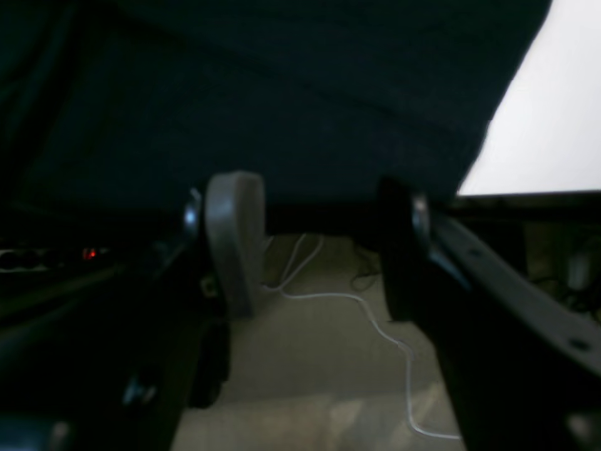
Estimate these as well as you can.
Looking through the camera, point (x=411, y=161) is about 0.191 meters away.
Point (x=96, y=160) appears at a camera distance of 0.176 meters.
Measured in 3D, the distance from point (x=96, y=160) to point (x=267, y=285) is 0.739 meters.
